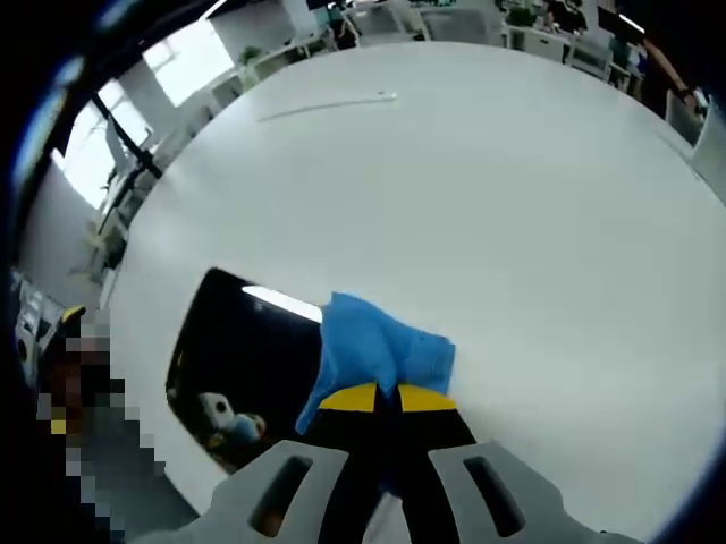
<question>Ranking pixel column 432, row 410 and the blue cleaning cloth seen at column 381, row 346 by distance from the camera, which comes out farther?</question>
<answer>The blue cleaning cloth seen at column 381, row 346.</answer>
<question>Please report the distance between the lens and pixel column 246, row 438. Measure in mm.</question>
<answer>127 millimeters.</answer>
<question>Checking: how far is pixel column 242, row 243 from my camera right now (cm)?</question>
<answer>21 centimeters.</answer>
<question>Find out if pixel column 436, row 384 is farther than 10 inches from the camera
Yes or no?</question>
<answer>No.</answer>
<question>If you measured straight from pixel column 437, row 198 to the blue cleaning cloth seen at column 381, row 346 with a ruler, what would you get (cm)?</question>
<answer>13 centimeters.</answer>
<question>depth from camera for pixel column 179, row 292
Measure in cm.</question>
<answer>21 centimeters.</answer>
